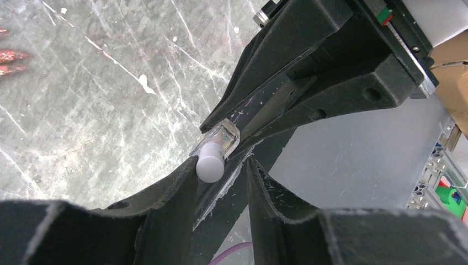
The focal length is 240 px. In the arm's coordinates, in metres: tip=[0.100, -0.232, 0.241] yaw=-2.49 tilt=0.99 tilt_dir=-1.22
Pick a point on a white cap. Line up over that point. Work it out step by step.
White cap: at (210, 164)
Where the gripper would land: (166, 149)
Gap right in the picture ≈ -0.014 m, ignoring height (the point only appears right of the landing spot because of the viewpoint)
Gap up in the picture ≈ 0.001 m
Picture right, in the arm's axes = (cos(yaw), sin(yaw)) = (cos(-2.49), sin(-2.49)) = (-0.795, -0.606)
Picture up, in the arm's axes = (-sin(yaw), cos(yaw)) = (0.606, -0.795)
Move = gap right · picture right + gap up · picture up = -0.014 · (-0.795, -0.606) + 0.001 · (0.606, -0.795) = (0.012, 0.008) m
Target = tip + move = (0.100, -0.232) + (0.012, 0.008) = (0.112, -0.224) m
Distance to move = √(0.012² + 0.008²) = 0.014 m
Lined up to begin with (within 0.02 m)? 0.014 < 0.02, so yes
